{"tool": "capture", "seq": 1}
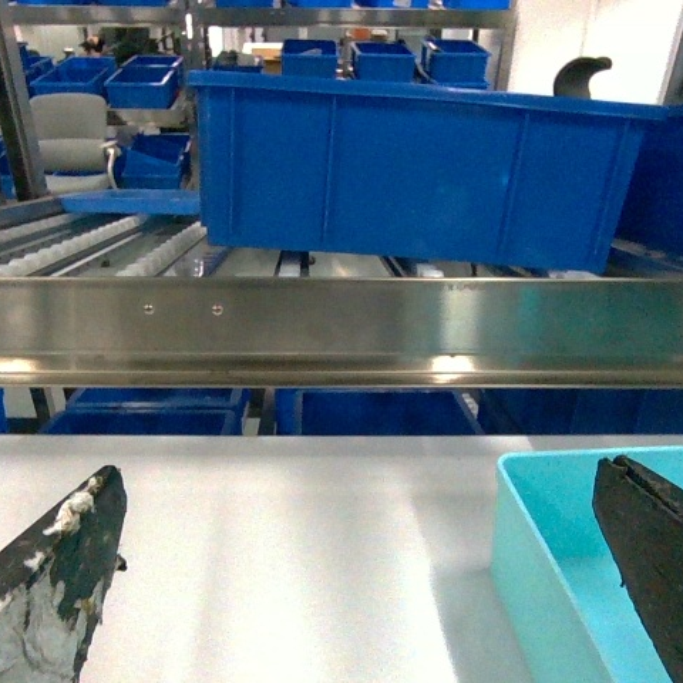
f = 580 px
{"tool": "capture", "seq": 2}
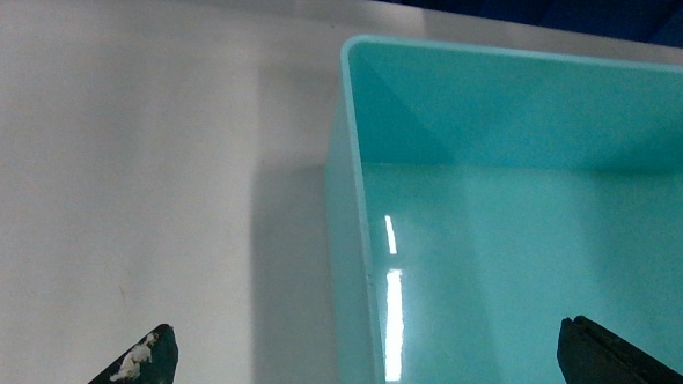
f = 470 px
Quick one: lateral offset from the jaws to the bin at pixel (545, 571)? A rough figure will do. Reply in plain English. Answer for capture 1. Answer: Lining my fingers up with the bin at pixel (545, 571) takes a sideways move of 12 centimeters to the right.
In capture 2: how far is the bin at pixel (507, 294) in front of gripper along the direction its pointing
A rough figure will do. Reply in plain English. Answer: Ignoring sideways offset, the bin at pixel (507, 294) is ahead of the fingertips along the gripper's axis by 15 centimeters.
